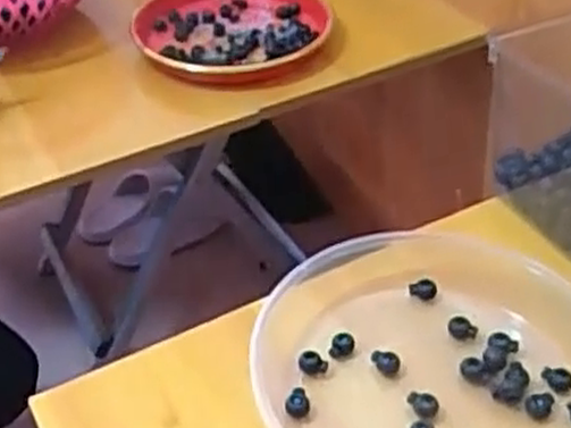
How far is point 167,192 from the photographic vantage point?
1436mm

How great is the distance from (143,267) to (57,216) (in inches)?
7.55

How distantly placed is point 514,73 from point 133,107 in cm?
42.9

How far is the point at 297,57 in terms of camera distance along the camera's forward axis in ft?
2.97

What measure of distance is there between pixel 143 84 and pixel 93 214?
59.4cm

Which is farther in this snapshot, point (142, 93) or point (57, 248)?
point (57, 248)

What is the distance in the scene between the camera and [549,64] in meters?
0.72

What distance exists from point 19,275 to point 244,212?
15.46 inches

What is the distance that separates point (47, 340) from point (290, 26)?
0.78 metres

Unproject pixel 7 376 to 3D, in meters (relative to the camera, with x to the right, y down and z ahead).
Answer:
(-0.335, 0.195, 1.034)

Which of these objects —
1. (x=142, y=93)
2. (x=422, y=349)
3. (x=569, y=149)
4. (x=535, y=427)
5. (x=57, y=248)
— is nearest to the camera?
(x=535, y=427)

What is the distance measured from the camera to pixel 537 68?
0.72m

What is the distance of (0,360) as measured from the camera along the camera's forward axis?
3.373 ft

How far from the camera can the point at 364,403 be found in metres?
0.58

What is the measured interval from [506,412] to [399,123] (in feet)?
2.39

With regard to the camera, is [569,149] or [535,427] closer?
[535,427]

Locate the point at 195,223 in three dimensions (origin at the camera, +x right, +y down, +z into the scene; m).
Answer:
(-0.150, 0.014, 1.438)

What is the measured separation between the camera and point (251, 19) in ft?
3.29

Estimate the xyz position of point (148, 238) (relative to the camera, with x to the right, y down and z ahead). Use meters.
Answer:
(-0.232, 0.042, 1.451)

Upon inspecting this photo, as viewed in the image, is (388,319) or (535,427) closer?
(535,427)

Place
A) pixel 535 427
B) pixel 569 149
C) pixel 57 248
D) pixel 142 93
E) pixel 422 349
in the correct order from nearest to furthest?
pixel 535 427 → pixel 422 349 → pixel 569 149 → pixel 142 93 → pixel 57 248

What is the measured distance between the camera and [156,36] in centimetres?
99.4

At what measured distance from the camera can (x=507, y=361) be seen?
586mm
